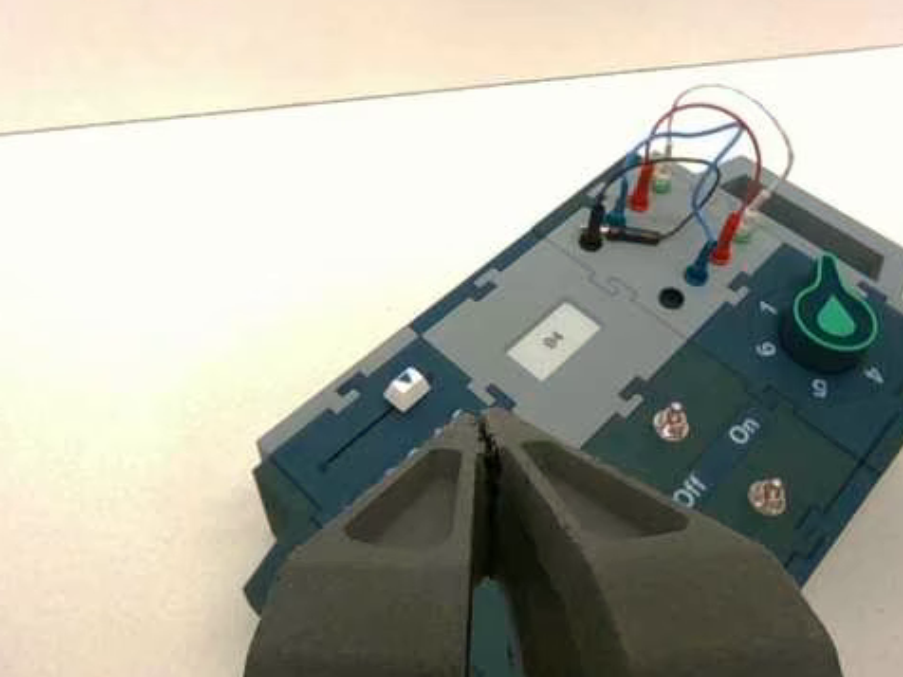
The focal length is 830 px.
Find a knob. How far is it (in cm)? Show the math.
Pixel: (828, 321)
Endpoints: (794, 296), (869, 344)
Size in the image = √((869 − 794)² + (344 − 296)²) = 89 px
Actual size ≈ 4.2 cm
Distance = focal length × actual size ÷ size in the image = 830 × 4.2 ÷ 89 = 39.2 cm
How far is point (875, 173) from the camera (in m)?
0.639
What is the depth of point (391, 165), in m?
0.634
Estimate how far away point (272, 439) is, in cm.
39.0
